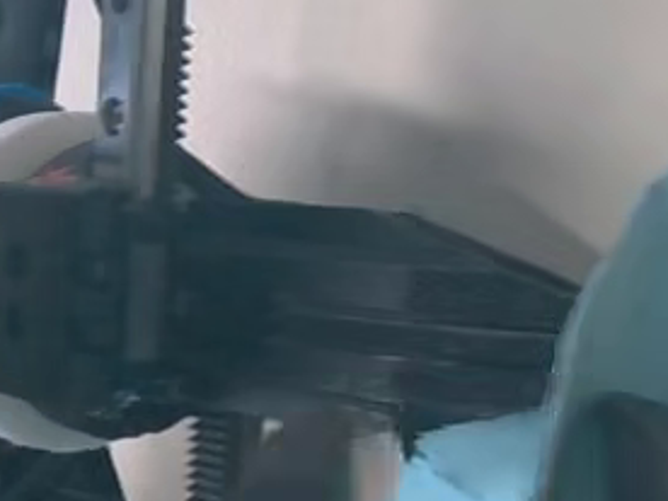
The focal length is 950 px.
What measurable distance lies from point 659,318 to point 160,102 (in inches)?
3.79

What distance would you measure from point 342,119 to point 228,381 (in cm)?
9.9

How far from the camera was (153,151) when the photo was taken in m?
0.158

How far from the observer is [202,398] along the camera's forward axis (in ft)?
0.514

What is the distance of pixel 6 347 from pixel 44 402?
0.011 meters

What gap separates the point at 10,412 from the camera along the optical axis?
0.160 meters

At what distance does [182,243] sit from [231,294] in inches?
0.45

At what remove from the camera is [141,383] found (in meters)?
0.155

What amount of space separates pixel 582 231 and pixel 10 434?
10.2cm

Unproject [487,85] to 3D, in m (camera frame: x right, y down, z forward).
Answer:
(0.029, -0.031, 0.181)

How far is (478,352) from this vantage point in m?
0.134

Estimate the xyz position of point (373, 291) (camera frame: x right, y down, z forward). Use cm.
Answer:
(0.6, 0.6, 14.3)

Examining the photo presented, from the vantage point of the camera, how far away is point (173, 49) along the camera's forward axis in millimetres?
161

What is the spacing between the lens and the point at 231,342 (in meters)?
0.155

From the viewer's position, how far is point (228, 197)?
0.164 m

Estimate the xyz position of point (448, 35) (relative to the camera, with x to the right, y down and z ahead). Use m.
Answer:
(0.024, -0.044, 0.196)

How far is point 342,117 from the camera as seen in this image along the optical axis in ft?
0.777
